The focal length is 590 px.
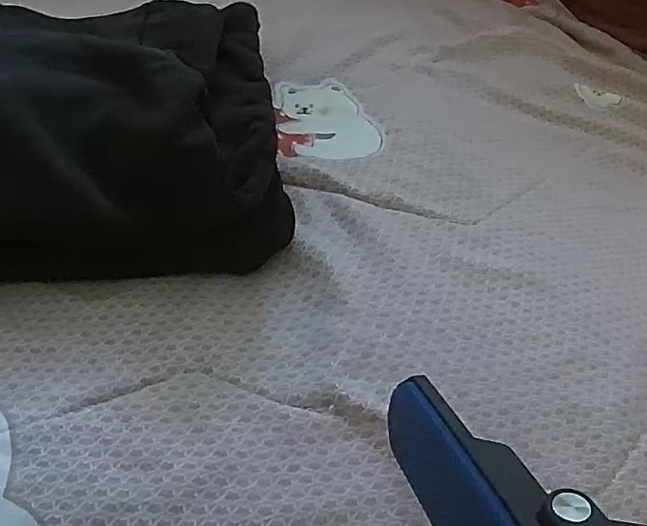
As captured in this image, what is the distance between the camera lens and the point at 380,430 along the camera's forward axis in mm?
174

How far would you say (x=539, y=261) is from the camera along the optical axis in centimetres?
24.2

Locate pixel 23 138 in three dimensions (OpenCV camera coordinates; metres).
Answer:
(-0.114, -0.048, 0.200)

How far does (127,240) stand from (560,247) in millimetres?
187

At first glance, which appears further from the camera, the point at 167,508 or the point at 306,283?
the point at 306,283

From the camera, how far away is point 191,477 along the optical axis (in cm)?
15.8

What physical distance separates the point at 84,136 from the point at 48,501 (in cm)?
13.8

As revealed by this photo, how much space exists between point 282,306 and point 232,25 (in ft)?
0.628

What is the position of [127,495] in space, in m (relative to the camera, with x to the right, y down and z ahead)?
(-0.052, 0.067, 0.150)

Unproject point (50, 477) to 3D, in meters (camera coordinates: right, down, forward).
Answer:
(-0.075, 0.064, 0.148)

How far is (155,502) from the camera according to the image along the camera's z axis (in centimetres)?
15.0

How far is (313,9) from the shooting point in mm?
453

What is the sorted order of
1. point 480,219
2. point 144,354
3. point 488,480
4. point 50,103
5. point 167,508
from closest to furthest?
point 488,480, point 167,508, point 144,354, point 50,103, point 480,219

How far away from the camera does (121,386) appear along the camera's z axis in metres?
0.179

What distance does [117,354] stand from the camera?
18.9 cm

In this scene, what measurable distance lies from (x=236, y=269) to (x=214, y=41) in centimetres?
13.9

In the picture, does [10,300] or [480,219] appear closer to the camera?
[10,300]

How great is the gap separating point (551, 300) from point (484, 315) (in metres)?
0.034

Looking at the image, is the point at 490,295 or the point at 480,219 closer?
the point at 490,295

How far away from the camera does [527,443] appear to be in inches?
6.95

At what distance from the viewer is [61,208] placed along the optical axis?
197 millimetres

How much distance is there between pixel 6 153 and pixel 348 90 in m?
0.216

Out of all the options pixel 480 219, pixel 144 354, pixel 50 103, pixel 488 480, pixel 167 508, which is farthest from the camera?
pixel 480 219
